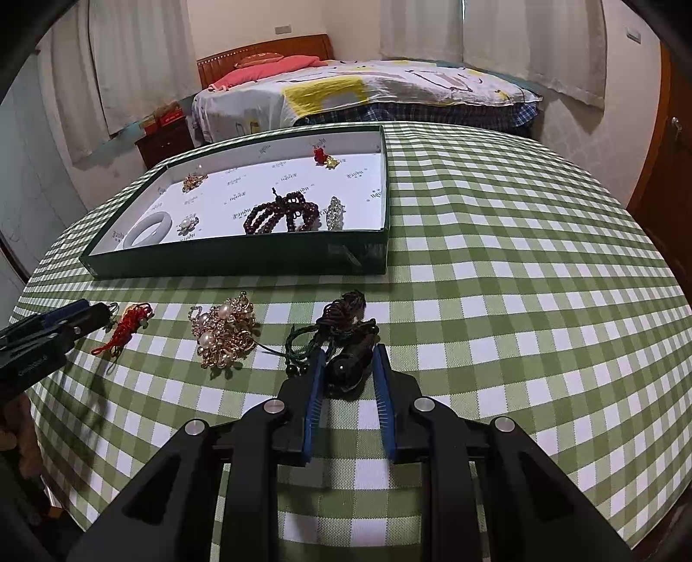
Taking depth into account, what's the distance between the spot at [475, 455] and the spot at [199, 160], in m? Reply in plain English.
Around 0.43 m.

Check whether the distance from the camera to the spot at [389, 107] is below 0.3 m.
nope

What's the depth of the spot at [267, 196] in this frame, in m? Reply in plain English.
Depth: 0.25 m.

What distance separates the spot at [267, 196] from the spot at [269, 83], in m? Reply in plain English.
I get 0.71 m.

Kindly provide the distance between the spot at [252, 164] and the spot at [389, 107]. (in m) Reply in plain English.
That's roughly 0.50 m.

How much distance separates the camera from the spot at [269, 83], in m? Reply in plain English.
Roughly 0.63 m.

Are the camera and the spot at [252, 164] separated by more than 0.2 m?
yep

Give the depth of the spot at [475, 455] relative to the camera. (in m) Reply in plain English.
Estimated at 0.06 m.

